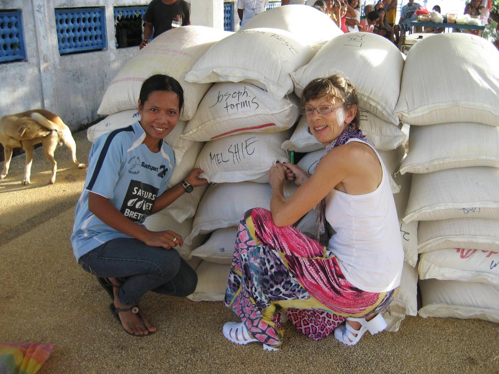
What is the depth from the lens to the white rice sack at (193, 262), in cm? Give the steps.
Edge pixels: (186, 259), (197, 267)
True size parallel to the image plane ≈ 7.5 cm
Size in the image = √((197 − 186)² + (267 − 259)²) = 14 px
Focal length ≈ 440 px
Depth = focal length × true size ÷ size in the image = 440 × 7.5 ÷ 14 = 235.7 cm
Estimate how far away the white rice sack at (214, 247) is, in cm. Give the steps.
Edge pixels: (191, 252), (233, 252)
True size parallel to the image plane ≈ 21.2 cm
Size in the image = 233 − 191 = 42 px
Depth = focal length × true size ÷ size in the image = 440 × 21.2 ÷ 42 = 222.1 cm
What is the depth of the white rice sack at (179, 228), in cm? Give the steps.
Edge pixels: (145, 220), (191, 257)
True size parallel to the image plane ≈ 31.3 cm
Size in the image = √((191 − 145)² + (257 − 220)²) = 59 px
Depth = focal length × true size ÷ size in the image = 440 × 31.3 ÷ 59 = 233.4 cm
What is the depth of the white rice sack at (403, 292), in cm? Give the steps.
Edge pixels: (416, 266), (400, 313)
True size parallel to the image plane ≈ 22.1 cm
Size in the image = √((416 − 400)² + (313 − 266)²) = 50 px
Depth = focal length × true size ÷ size in the image = 440 × 22.1 ÷ 50 = 194.5 cm
